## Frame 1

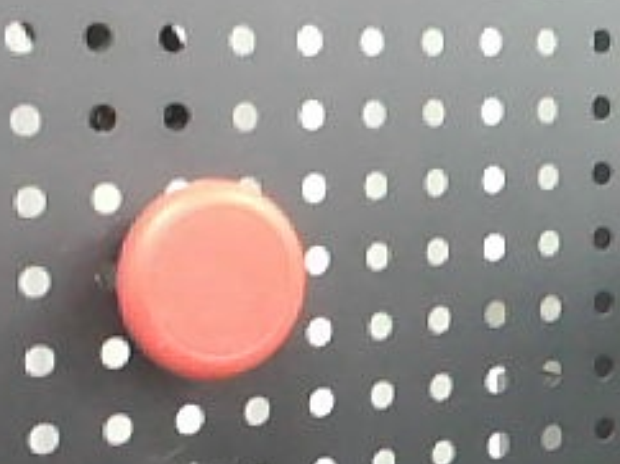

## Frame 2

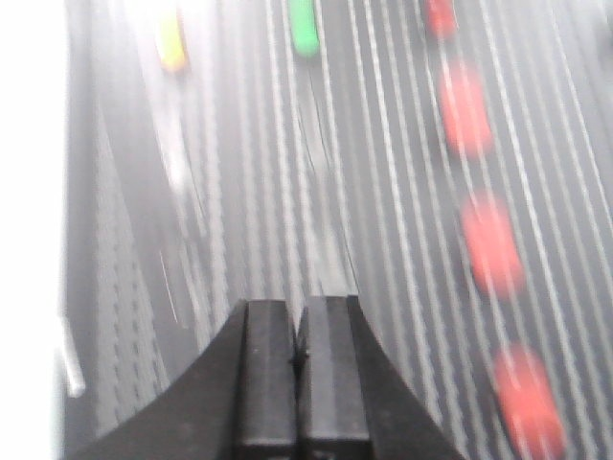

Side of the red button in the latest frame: right.
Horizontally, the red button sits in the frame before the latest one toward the left.
